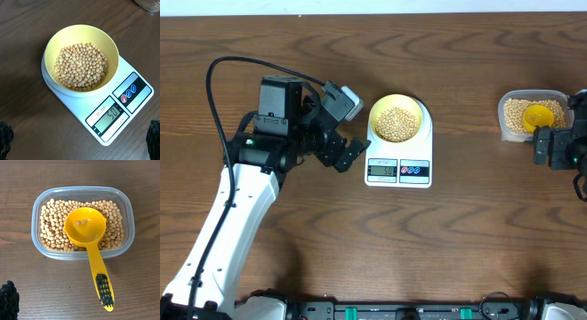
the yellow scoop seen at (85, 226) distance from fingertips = 170 millimetres.
